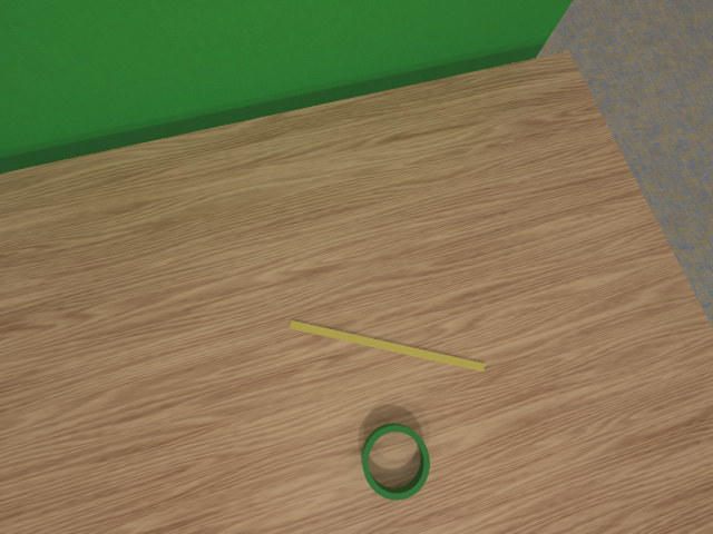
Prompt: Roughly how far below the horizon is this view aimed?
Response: 75°

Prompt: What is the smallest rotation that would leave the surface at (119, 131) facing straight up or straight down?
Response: 90°

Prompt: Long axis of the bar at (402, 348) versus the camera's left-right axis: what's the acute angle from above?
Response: 12°

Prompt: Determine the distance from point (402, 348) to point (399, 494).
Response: 19.2 centimeters

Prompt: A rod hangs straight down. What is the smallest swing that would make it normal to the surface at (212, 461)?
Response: 0°

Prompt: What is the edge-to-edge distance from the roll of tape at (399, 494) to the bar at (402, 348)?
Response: 9.8 centimeters

